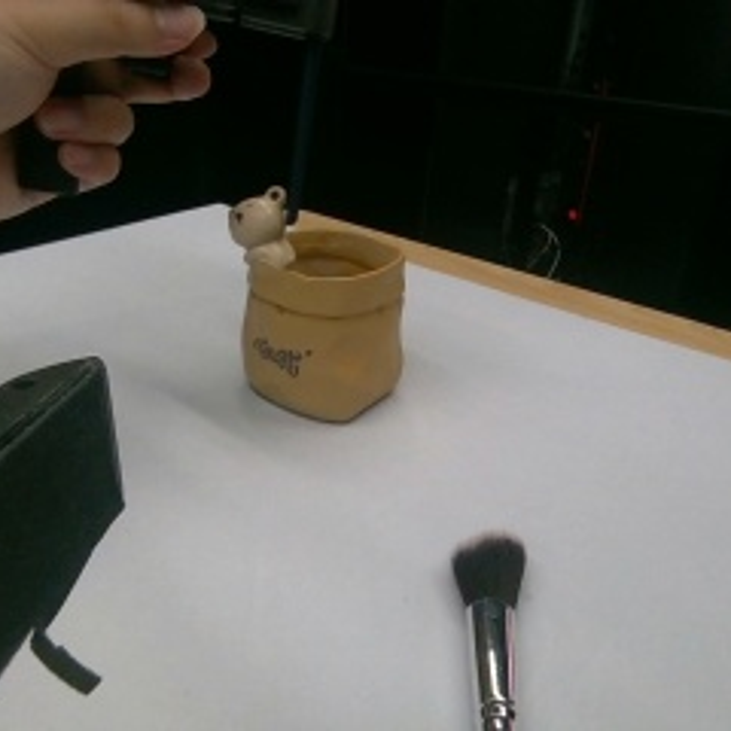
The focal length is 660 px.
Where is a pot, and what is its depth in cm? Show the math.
Pixel: (327, 324)
Opposite edges: (245, 304), (400, 304)
Size in pixels = 400 - 245 = 155 px
Actual size ≈ 7.6 cm
Distance from the camera = focal length × actual size / size in pixels = 660 × 7.6 / 155 = 32.4 cm
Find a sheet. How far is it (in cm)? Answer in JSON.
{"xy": [287, 546], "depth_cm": 25.4}
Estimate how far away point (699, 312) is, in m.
1.651
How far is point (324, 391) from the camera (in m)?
0.318
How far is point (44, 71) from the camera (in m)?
0.242
